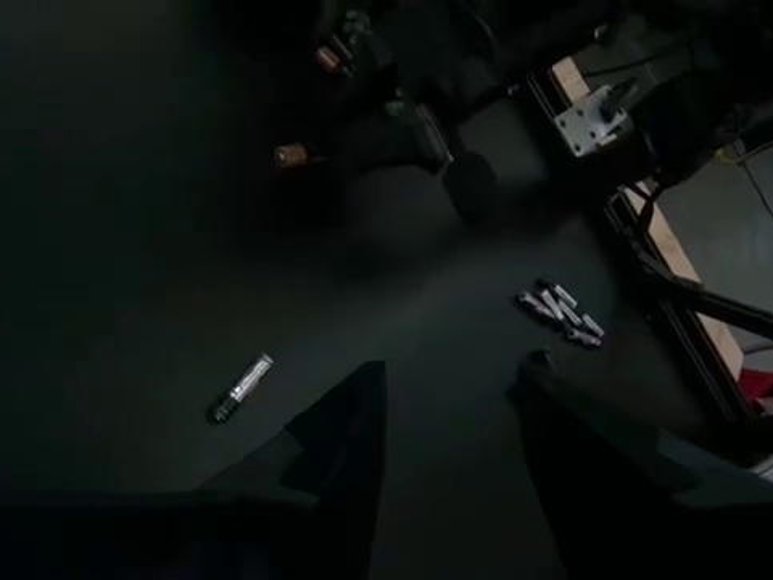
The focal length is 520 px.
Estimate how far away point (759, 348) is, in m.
1.868
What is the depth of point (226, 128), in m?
0.337
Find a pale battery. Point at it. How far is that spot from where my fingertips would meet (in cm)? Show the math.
Where the fingertips would meet: at (449, 385), depth ≈ 11.0 cm
Pale battery: at (240, 387), depth ≈ 28.5 cm
Forward = object depth - fingertip depth = 28.5 - 11.0 = 17.5 cm
Right of the fingertips ≈ -9.8 cm
Down from the fingertips ≈ 3.2 cm
Straight-line distance = sqrt(forward^2 + right^2 + down^2) = sqrt(17.5^2 + (-9.8)^2 + 3.2^2) = 20.3 cm
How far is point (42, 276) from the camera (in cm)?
24.7
